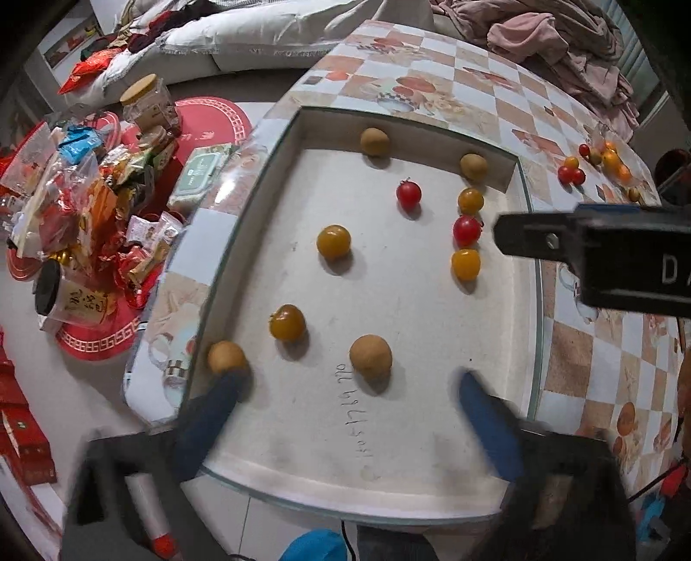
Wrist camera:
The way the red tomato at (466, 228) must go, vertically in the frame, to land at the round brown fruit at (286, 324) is down.
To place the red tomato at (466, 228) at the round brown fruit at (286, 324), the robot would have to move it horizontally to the left in the image.
